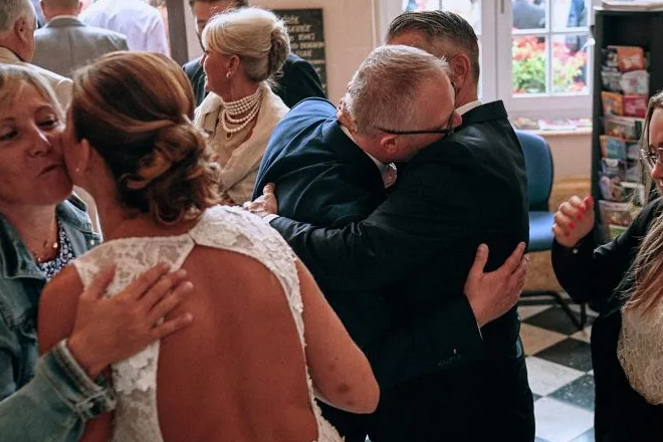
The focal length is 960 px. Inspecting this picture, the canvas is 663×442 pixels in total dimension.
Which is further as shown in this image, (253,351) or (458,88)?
(458,88)

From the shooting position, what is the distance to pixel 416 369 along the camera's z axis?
215 centimetres

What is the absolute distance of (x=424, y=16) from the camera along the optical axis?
94.1 inches

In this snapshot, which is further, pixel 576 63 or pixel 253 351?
pixel 576 63

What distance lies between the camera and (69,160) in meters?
1.53

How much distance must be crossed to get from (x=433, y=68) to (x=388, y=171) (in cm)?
32

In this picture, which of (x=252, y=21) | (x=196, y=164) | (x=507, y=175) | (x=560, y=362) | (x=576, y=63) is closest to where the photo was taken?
(x=196, y=164)

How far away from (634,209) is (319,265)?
3.08 m

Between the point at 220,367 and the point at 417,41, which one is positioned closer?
the point at 220,367

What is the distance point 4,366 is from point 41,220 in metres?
0.38

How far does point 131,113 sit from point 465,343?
1010mm

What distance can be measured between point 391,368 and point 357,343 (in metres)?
0.10

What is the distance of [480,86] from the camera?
19.9ft

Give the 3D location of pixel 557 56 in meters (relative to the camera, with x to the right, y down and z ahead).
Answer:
(1.42, -1.04, 6.06)

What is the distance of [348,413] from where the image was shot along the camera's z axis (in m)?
2.35

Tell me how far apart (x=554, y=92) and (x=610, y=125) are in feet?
3.15

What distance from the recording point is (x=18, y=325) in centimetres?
159

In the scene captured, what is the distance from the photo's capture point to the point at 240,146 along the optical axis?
3.03m

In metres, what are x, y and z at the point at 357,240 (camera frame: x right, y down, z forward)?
(0.05, 0.04, 2.02)

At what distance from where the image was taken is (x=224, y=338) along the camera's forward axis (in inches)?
58.9

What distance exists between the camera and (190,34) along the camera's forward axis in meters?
5.64

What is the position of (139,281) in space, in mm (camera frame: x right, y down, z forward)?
(-287, 91, 1422)

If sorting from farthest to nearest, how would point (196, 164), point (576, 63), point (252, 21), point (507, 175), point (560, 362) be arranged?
point (576, 63)
point (560, 362)
point (252, 21)
point (507, 175)
point (196, 164)
